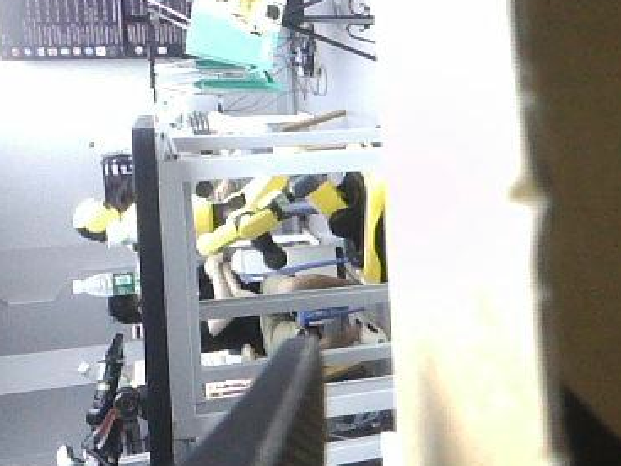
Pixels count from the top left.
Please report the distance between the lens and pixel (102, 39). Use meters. 6.0 m
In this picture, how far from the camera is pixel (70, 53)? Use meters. 6.1 m
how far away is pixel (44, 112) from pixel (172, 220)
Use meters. 4.6 m
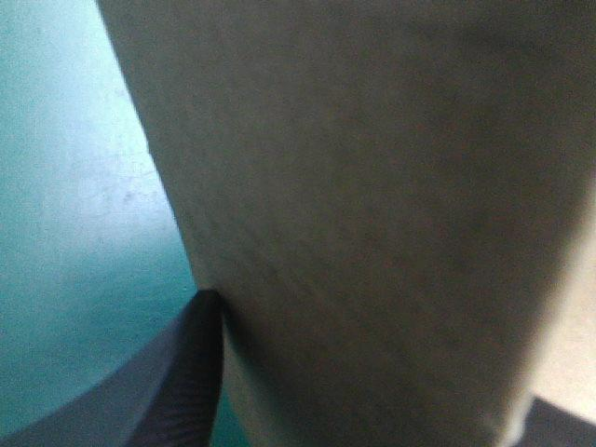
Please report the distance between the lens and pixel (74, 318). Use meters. 0.3 m
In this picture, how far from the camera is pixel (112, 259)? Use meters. 0.3 m
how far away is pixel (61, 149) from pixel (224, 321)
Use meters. 0.3 m
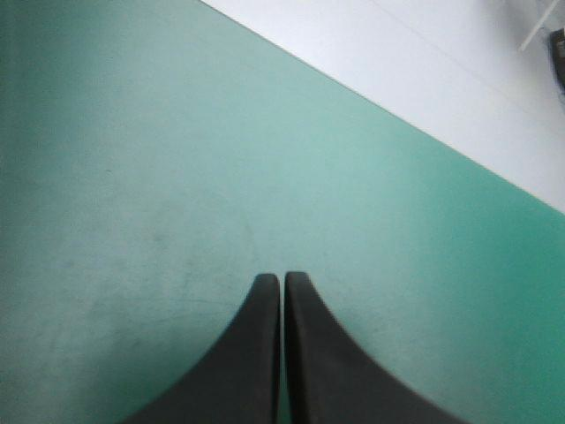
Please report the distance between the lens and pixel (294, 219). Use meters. 0.5 m
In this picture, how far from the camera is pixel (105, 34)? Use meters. 0.4 m
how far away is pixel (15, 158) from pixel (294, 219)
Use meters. 0.3 m
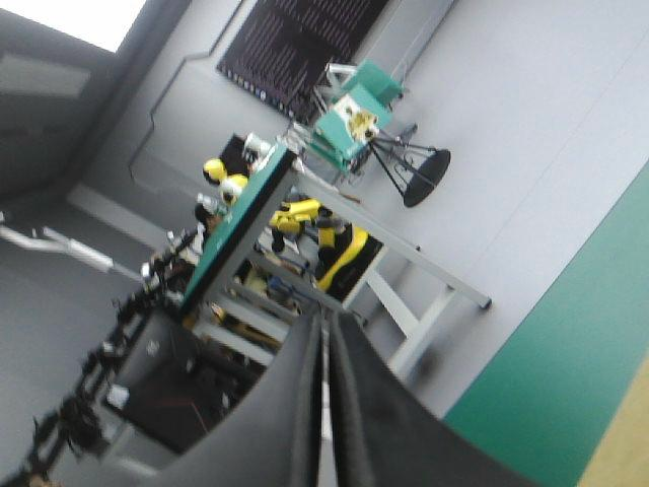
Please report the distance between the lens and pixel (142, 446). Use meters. 2.4 m
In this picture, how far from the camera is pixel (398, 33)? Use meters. 5.7 m
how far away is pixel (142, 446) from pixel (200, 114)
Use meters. 4.6 m
